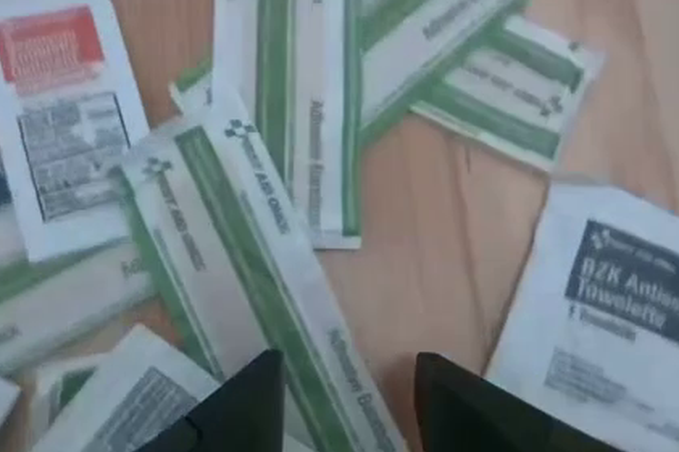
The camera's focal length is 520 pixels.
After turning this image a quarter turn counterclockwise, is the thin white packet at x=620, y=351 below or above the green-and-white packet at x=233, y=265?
above
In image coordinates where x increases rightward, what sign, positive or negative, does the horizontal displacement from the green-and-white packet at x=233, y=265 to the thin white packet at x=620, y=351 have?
positive
